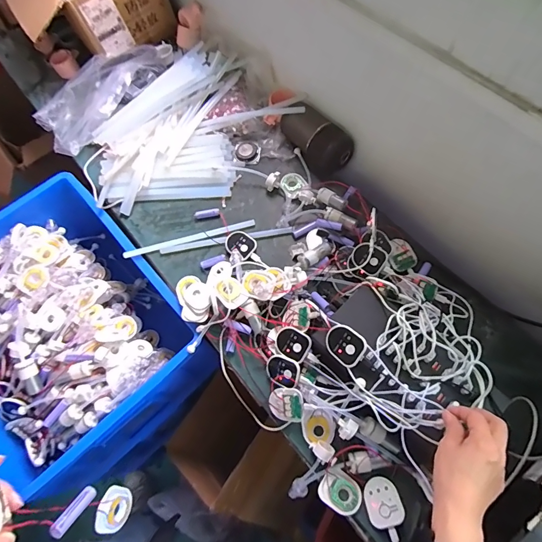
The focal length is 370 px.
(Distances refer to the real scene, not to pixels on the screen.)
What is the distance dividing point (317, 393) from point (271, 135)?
537 millimetres

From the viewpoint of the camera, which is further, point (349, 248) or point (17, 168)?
point (17, 168)

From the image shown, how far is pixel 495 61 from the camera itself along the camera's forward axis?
43.5 centimetres

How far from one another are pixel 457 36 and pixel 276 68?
1.379 ft

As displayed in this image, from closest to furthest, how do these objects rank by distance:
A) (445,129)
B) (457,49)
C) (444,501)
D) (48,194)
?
(444,501) < (457,49) < (445,129) < (48,194)

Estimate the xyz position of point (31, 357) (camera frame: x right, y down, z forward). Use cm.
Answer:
(-42.9, 15.3, 67.5)

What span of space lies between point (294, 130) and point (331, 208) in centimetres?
19.2

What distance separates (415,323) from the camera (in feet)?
1.753

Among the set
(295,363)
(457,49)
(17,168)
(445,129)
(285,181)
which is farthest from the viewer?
(17,168)

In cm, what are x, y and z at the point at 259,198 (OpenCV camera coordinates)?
(-2.3, -15.0, 76.0)

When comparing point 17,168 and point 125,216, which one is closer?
point 125,216

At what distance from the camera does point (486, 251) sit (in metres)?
0.671

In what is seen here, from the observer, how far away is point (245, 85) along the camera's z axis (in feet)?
2.742

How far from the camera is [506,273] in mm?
646

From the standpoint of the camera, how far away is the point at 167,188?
76.9cm

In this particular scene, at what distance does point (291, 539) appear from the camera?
43.55 inches

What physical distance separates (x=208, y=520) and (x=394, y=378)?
0.789 metres

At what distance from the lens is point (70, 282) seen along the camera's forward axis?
30.69 inches

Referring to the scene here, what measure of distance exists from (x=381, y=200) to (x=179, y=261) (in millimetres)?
431

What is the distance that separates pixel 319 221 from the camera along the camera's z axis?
69.1 cm

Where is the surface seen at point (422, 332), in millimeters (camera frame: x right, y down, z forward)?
(210, 84, 522)

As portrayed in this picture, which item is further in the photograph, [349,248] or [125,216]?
[125,216]

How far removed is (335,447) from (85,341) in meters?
0.475
